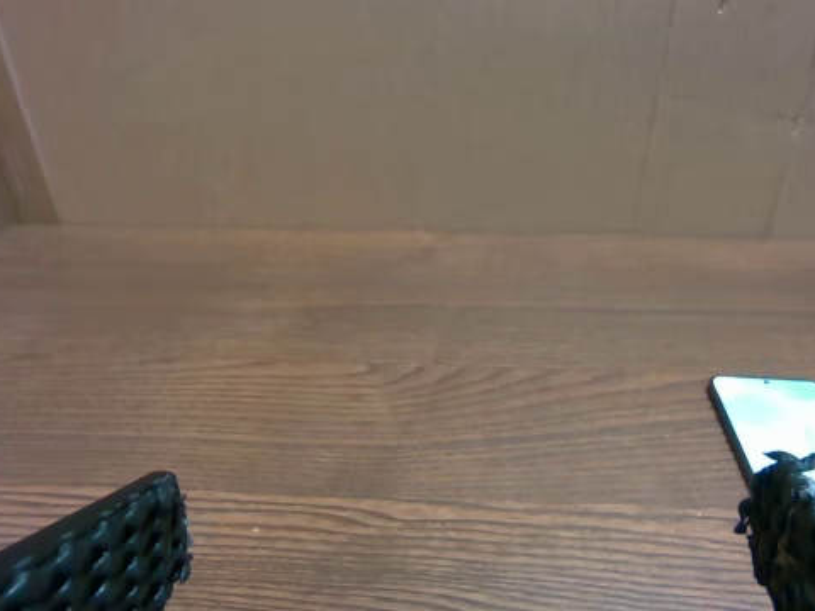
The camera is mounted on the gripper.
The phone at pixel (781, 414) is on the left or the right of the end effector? I'm going with right.
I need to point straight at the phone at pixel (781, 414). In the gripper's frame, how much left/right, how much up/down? Go 20.7 cm to the right and 14.1 cm down.
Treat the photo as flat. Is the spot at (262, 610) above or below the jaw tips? In the photo, the spot at (262, 610) is below the jaw tips.
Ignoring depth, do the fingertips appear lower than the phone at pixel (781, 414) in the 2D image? Yes.
